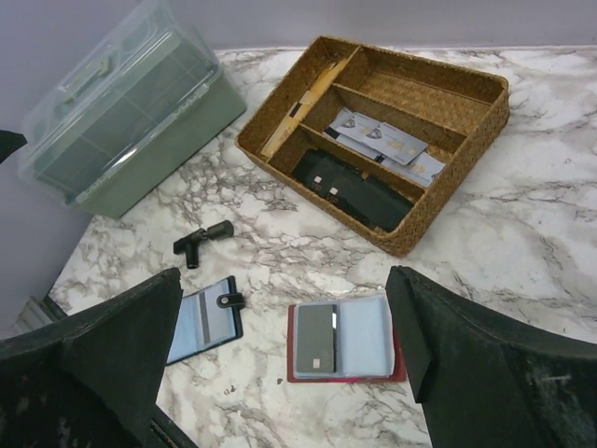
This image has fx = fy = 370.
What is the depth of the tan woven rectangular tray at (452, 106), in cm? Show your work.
Real size ≈ 26.4 cm
Edge pixels: (316, 204), (423, 59)
Apparent size = √((423 − 316)² + (204 − 59)²) = 180 px
Depth = focal length × real size ÷ apparent size = 370 × 26.4 ÷ 180 = 54.3 cm
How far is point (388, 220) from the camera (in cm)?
50.7
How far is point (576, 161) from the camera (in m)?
0.430
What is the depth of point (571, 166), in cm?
43.1
